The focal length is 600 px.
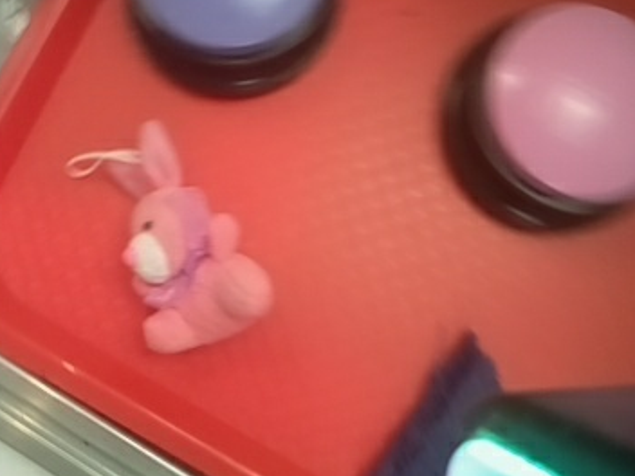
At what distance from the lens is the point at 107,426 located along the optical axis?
0.221 meters

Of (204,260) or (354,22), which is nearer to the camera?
(204,260)

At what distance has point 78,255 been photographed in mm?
232

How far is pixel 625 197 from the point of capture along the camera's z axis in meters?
0.221

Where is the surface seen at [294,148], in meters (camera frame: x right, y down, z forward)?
(-0.009, -0.036, 0.245)

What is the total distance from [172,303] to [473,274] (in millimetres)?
120

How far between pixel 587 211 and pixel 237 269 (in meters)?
0.131

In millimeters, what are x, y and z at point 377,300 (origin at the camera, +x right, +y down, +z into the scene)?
(24, 25, 241)

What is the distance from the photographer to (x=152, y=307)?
0.232 metres

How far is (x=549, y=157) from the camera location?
218 mm

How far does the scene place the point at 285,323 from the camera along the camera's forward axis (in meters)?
0.237

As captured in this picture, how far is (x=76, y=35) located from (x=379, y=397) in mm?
193

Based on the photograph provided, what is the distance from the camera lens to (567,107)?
21.9 cm

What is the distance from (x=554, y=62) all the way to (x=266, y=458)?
0.180 m

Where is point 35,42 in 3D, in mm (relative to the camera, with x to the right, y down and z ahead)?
(-111, -79, 227)

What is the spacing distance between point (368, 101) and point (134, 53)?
99 millimetres

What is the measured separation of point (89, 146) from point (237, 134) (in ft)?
0.200

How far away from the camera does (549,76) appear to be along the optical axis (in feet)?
0.722

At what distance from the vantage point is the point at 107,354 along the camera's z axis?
229mm
